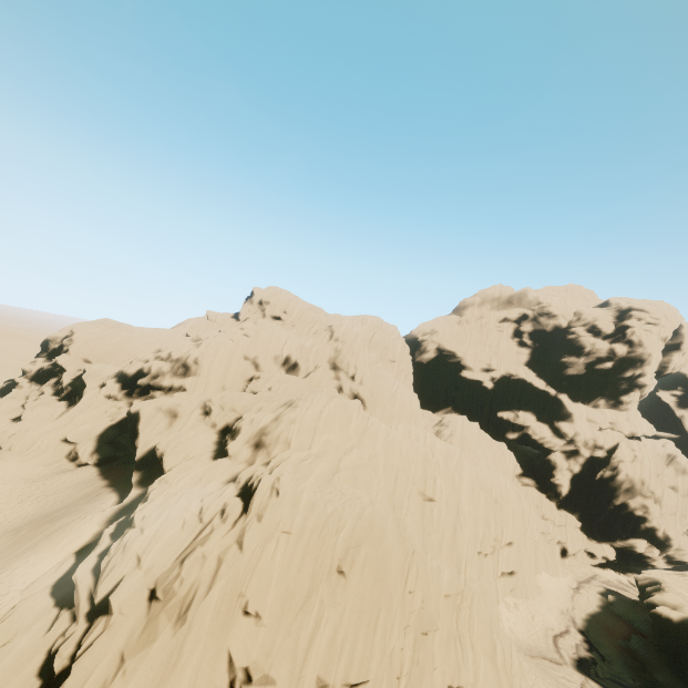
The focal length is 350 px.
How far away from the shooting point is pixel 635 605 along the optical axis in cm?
3627

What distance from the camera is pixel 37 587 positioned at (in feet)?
58.2

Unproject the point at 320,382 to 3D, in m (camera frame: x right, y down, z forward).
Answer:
(-2.92, 4.92, 44.38)

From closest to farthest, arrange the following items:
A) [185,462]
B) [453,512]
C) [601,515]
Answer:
[185,462] < [453,512] < [601,515]

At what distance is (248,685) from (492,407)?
171ft

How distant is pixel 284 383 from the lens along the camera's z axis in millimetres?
38773

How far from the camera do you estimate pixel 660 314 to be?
5318 cm

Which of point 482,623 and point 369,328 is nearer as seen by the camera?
point 482,623

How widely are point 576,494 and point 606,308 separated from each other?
103ft

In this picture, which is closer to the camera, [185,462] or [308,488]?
[308,488]

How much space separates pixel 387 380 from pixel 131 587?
35.5 meters

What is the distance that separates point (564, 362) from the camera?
5466 cm

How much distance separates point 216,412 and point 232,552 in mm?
17210

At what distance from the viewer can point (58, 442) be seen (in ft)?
119

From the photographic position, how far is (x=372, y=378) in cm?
4542

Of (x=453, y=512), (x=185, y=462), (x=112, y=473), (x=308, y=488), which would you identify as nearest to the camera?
(x=308, y=488)

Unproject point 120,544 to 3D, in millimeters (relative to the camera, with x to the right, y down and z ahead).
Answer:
(-10921, 9809, 17177)

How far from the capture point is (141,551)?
16.6 m

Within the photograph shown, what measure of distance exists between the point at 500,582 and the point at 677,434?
1898 inches

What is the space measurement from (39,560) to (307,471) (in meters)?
15.5

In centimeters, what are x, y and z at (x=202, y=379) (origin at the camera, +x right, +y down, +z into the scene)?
(-1599, 406, 3979)

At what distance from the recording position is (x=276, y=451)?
74.8 feet
